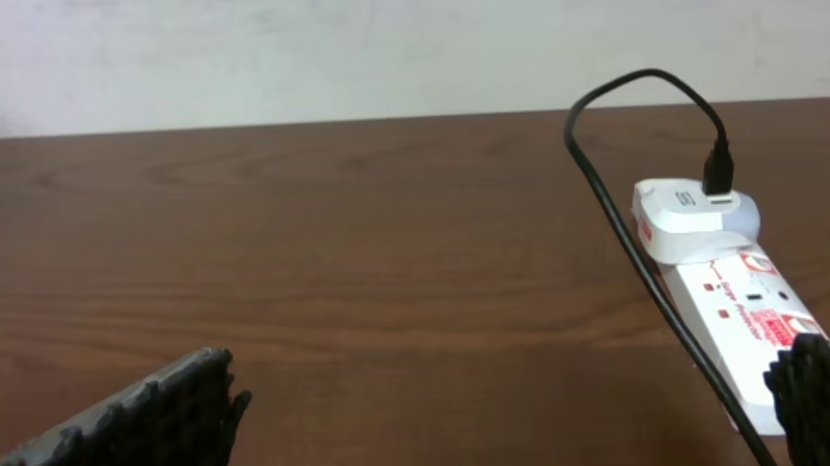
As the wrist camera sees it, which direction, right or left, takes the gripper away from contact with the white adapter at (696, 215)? left
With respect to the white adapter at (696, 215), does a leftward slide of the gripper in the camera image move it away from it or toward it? away from it
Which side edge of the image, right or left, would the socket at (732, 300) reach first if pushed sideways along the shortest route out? right
